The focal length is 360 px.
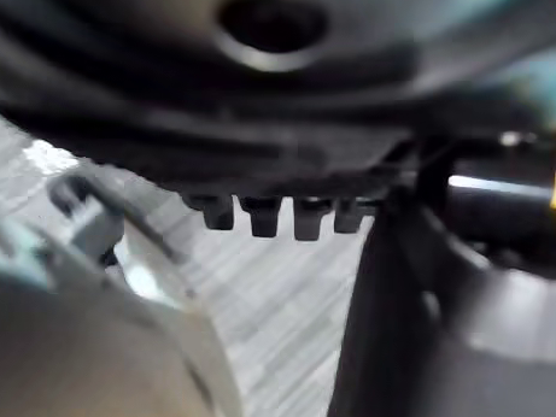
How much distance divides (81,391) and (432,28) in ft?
0.310

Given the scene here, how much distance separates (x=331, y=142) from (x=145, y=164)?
3.3 centimetres

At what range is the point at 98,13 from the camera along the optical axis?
0.143 ft

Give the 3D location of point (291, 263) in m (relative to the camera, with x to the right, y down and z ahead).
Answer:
(0.025, 0.104, 0.669)

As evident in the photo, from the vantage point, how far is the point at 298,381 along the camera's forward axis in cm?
66.7

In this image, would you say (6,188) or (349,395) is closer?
(349,395)

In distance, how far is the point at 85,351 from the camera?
0.088 metres

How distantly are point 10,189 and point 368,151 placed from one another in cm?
64.2

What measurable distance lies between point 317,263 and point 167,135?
25.09 inches

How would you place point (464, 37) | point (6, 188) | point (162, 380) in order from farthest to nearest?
point (6, 188) → point (162, 380) → point (464, 37)

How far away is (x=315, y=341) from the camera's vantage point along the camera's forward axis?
0.672 meters

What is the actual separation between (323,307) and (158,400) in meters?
0.635

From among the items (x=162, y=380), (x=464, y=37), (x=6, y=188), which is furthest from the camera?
(x=6, y=188)

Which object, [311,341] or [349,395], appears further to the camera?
[311,341]

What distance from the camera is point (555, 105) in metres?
0.045

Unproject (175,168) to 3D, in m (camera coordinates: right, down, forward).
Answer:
(-0.018, -0.007, 0.065)

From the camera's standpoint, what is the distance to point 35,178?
1.830ft

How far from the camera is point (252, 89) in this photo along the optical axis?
0.048 m

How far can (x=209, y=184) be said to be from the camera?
0.240 ft

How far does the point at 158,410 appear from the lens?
0.069 metres

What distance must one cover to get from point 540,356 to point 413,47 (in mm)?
39

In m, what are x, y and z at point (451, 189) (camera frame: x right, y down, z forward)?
(0.023, -0.002, 0.047)

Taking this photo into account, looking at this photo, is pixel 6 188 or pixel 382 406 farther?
pixel 6 188
